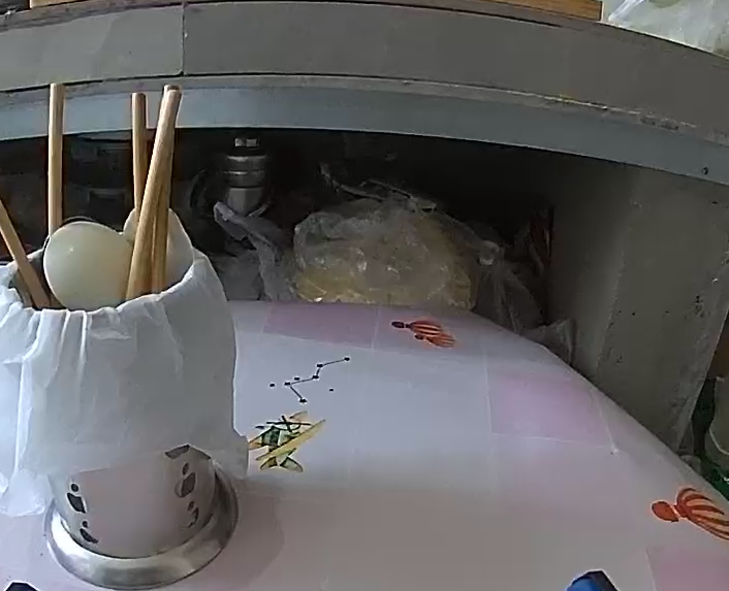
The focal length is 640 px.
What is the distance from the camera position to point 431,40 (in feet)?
1.422

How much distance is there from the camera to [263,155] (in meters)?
0.928

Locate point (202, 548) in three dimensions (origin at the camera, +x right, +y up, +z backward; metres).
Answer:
(-0.090, -0.141, -0.327)

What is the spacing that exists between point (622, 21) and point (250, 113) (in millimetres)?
346

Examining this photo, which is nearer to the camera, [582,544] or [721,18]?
[582,544]

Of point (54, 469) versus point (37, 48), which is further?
point (37, 48)

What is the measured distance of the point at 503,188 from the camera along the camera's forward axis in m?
1.003

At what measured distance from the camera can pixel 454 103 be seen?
0.490 m

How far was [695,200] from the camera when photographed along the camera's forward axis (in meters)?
0.525

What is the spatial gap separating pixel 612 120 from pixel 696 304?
0.733 feet

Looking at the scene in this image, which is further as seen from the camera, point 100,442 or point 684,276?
point 684,276

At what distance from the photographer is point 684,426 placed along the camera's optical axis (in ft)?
2.037

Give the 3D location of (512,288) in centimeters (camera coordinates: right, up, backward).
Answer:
(17.7, 1.2, -75.1)

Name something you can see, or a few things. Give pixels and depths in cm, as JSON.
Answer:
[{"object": "pink table", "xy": [413, 473], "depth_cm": 41.3}]

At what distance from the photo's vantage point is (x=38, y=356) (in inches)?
9.20

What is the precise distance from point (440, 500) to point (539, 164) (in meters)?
0.608

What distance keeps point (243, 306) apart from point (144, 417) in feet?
1.127

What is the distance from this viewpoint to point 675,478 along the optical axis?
443mm
